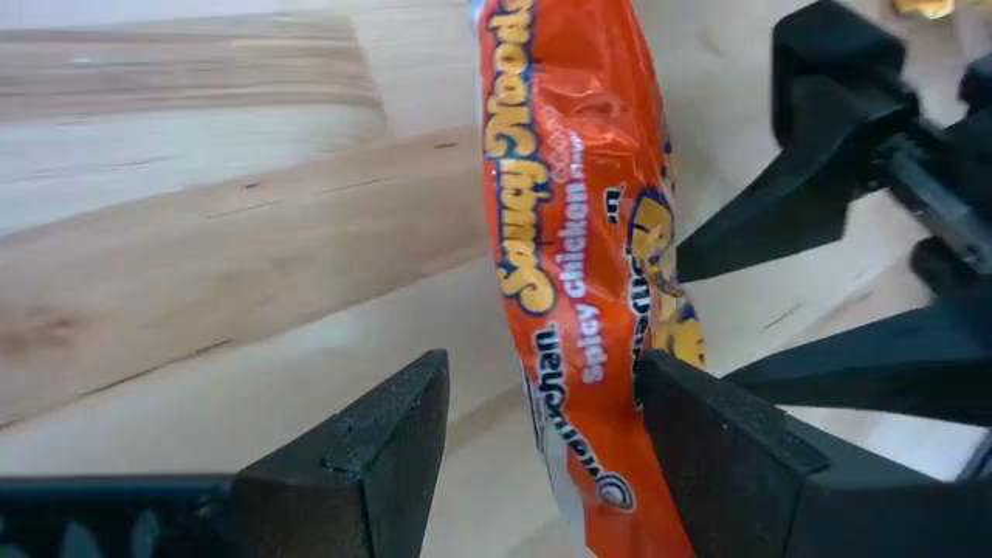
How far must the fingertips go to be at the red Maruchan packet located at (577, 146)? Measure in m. That's about 0.048 m.
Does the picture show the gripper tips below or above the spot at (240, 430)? In the picture, the gripper tips are above the spot at (240, 430).
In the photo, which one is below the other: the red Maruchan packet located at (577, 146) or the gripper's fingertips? In the photo, the gripper's fingertips are below the red Maruchan packet located at (577, 146).
